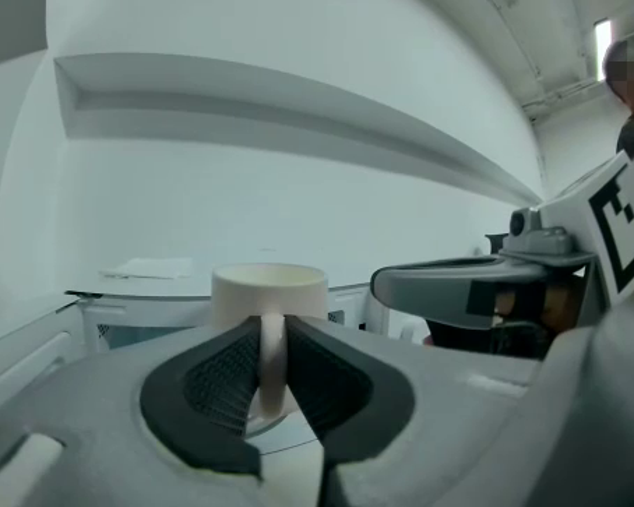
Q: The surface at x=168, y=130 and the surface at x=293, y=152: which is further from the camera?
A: surface at x=293, y=152
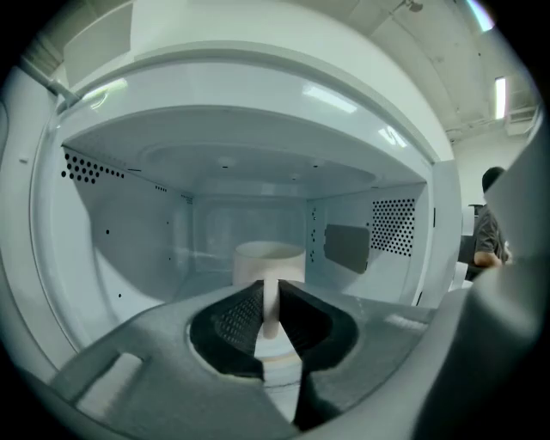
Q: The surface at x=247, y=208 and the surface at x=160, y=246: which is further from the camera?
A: surface at x=247, y=208
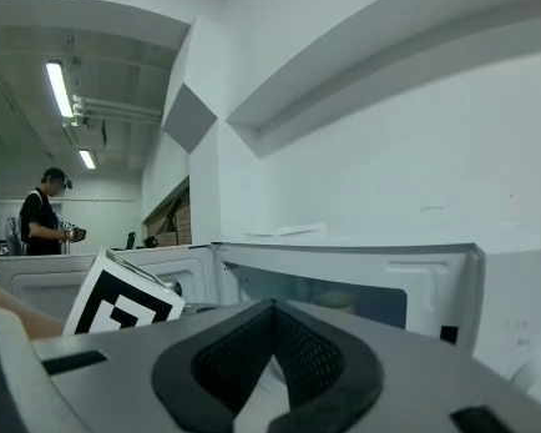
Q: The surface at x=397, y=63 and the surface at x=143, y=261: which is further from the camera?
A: surface at x=397, y=63
